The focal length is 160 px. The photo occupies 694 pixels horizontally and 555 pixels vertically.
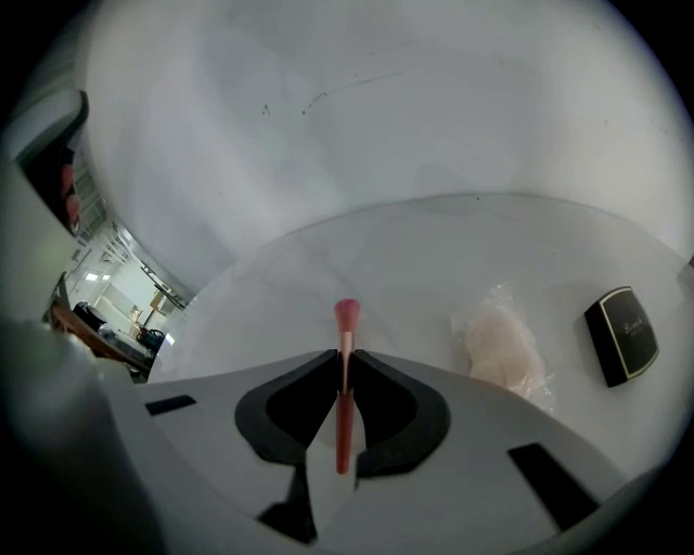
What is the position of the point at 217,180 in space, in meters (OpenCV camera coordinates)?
(-0.311, -0.220, 0.299)

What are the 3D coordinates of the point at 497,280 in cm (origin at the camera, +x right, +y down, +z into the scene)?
(15.0, 0.7, 13.3)

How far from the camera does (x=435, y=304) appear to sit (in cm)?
14.7

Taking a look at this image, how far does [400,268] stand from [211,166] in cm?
44.8

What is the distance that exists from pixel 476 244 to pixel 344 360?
193 mm

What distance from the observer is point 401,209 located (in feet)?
0.838

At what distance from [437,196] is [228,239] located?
596 mm

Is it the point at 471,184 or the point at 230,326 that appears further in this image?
the point at 230,326

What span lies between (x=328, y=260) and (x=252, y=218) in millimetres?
277

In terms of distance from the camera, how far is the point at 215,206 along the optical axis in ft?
1.216

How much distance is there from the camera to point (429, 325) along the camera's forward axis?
13.8cm

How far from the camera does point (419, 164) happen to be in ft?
0.654

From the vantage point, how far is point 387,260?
0.202m

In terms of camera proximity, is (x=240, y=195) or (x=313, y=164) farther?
(x=240, y=195)

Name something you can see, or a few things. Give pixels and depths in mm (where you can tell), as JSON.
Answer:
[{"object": "clear bag", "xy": [500, 345]}, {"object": "thin pink makeup brush", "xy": [344, 375], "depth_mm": 97}, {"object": "black square compact", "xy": [621, 333]}]

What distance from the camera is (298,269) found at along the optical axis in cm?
25.6

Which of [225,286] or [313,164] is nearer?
[313,164]

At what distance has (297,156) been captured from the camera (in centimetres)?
23.3
